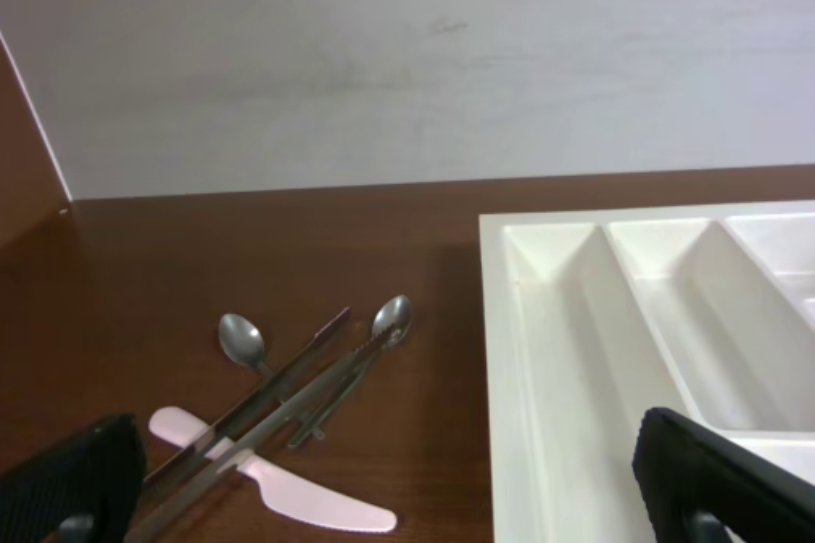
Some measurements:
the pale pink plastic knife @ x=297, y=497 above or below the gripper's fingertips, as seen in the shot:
below
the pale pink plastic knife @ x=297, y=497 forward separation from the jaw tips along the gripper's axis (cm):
11.8
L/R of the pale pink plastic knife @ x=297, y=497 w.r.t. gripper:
left
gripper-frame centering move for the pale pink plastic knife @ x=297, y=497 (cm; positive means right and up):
-5.0, -16.2
